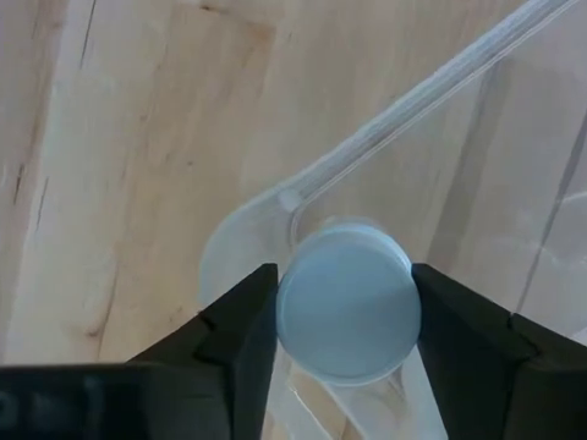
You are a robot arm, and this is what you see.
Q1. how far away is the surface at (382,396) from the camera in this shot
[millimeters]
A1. 179 mm.

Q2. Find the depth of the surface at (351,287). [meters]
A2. 0.093 m.

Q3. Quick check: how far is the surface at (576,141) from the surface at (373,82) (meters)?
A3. 0.087 m.

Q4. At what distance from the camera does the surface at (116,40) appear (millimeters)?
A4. 172 mm.

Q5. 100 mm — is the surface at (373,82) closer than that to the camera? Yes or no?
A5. No.

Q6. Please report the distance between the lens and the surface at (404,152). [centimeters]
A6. 16.4 cm.

